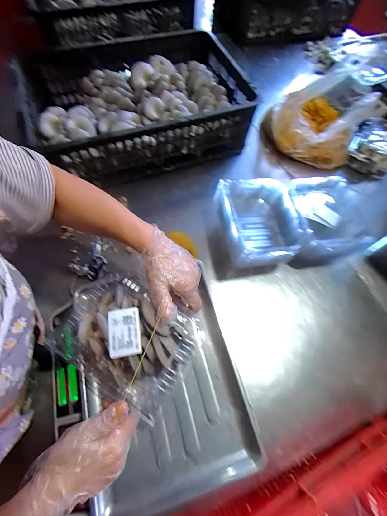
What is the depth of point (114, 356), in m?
0.307
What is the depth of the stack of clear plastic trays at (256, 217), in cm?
55.4
